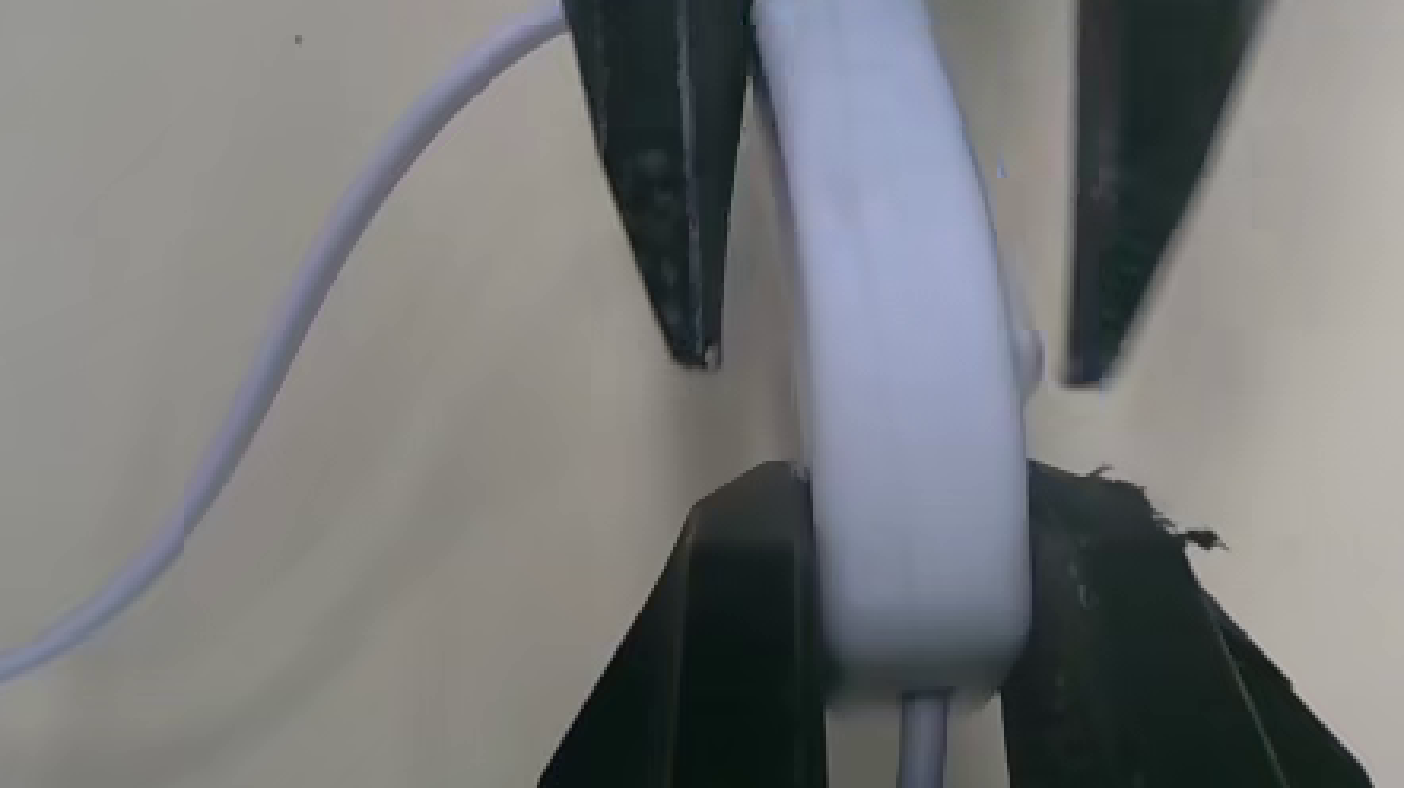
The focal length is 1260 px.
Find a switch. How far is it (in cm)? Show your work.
Location: (891, 351)
Endpoints: (797, 346), (1011, 321)
Span in pixels = √((1011 − 797)² + (346 − 321)²) = 215 px
Physical span ≈ 1.3 cm
Depth = focal length × physical span / span in pixels = 1260 × 1.3 / 215 = 7.6 cm
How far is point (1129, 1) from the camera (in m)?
0.09
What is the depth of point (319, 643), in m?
0.18
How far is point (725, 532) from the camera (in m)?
0.08
